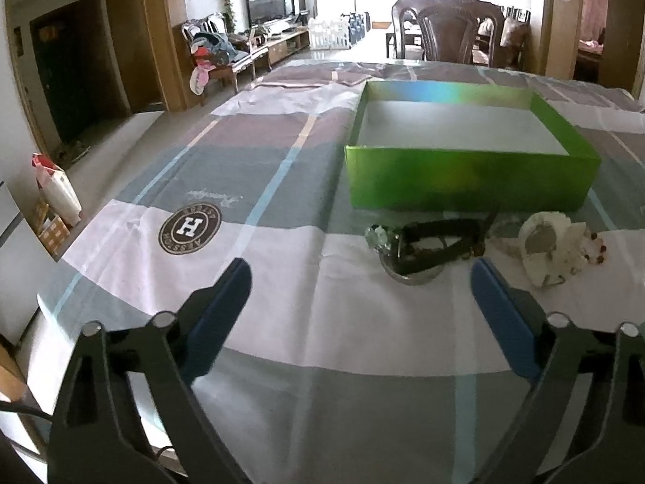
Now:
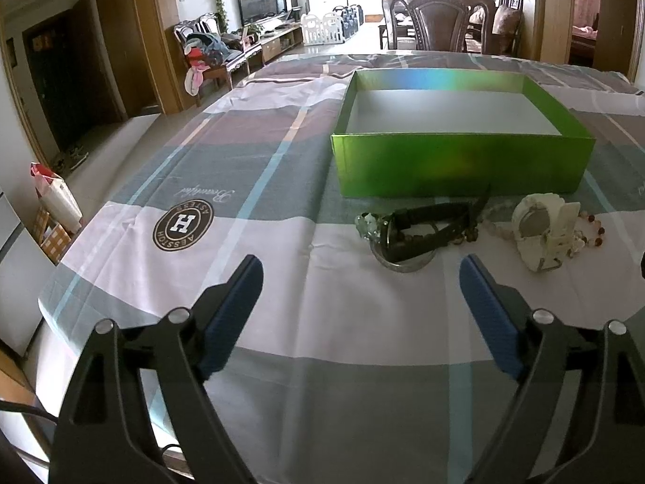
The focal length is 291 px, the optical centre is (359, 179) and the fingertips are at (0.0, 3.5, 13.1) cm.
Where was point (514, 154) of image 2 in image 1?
[522, 171]
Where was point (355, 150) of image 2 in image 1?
[367, 162]
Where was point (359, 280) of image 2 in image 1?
[368, 291]
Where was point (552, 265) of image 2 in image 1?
[557, 281]
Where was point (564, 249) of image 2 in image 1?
[568, 266]
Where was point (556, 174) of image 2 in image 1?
[562, 192]
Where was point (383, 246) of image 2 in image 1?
[393, 258]
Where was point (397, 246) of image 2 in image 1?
[407, 259]
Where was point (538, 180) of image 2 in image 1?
[544, 197]
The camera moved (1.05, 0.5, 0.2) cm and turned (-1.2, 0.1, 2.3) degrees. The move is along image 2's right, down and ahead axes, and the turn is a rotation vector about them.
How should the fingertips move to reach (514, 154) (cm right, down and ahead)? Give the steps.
Same point in image 1: (522, 171)
Lens distortion: too large to triangulate
Depth: about 24.9 cm
Right of the camera: about 14.8 cm
Down from the camera: about -2.4 cm
From the fingertips = (right, down, depth) - fingertips = (14.8, -2.4, 24.9) - (0.0, 3.5, 13.1) = (14.8, -5.9, 11.8) cm
Is that point where the fingertips would close? no
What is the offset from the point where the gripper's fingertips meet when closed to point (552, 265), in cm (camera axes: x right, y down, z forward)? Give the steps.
Same point in image 1: (557, 281)
Lens distortion: too large to triangulate
Depth: about 18.3 cm
Right of the camera: about 15.1 cm
Down from the camera: about 6.7 cm
From the fingertips = (right, down, depth) - fingertips = (15.1, 6.7, 18.3) - (0.0, 3.5, 13.1) = (15.1, 3.2, 5.2) cm
Is that point where the fingertips would close? no
